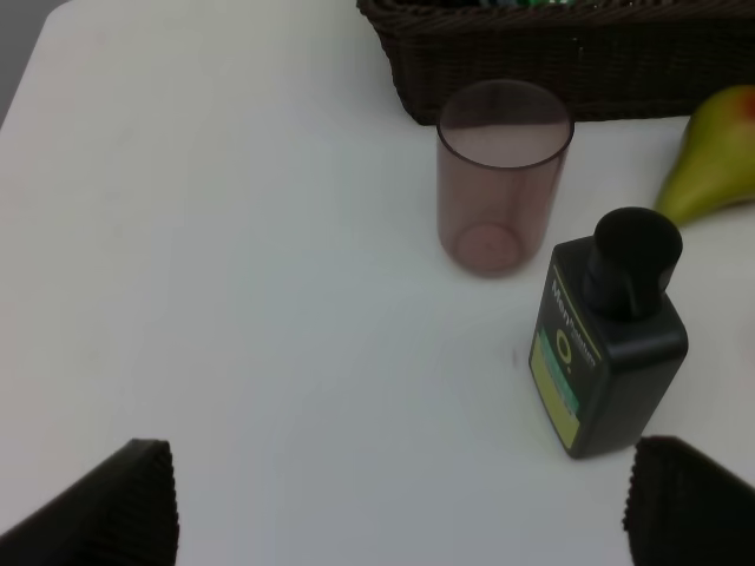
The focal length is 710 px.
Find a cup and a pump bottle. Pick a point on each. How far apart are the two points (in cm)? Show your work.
Cup: at (500, 172), depth ≈ 33.4 cm
Pump bottle: at (608, 353), depth ≈ 26.9 cm
Difference in the image plane ≈ 8.3 cm
Depth difference = 33.4 - 26.9 = 6.5 cm
Straight-line distance = √(difference in the image plane² + depth difference²) = √(8.3² + 6.5²) = 10.5 cm
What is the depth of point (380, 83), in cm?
51.4
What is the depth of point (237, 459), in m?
0.351
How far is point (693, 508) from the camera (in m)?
0.101
